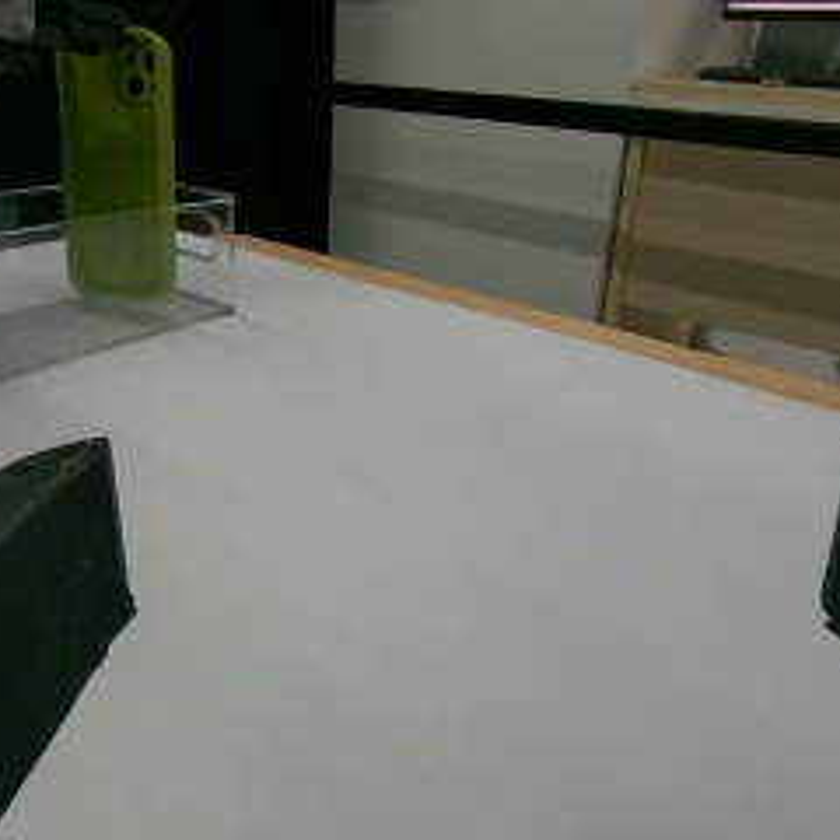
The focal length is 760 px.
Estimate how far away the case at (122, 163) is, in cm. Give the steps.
Real span ~ 6.7 cm
Edge pixels: (65, 166), (173, 161)
Apparent span = sqrt((173 - 65)**2 + (166 - 161)**2) = 108 px
Distance = focal length * real span / apparent span = 760 * 6.7 / 108 = 47.1 cm
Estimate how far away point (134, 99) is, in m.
0.439
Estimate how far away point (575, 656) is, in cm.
22.6
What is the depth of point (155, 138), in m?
0.449
